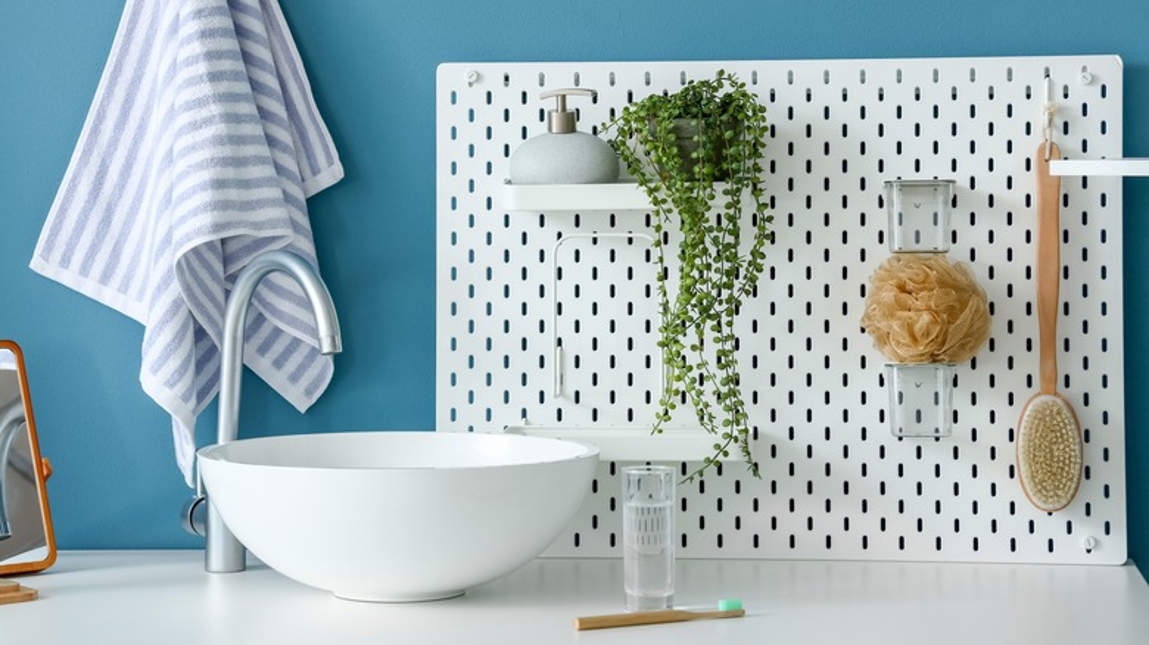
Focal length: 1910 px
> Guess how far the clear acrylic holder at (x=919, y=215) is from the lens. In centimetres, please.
207.6
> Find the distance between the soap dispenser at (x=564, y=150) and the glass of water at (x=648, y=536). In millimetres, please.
434
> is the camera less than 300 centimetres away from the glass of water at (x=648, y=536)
Yes
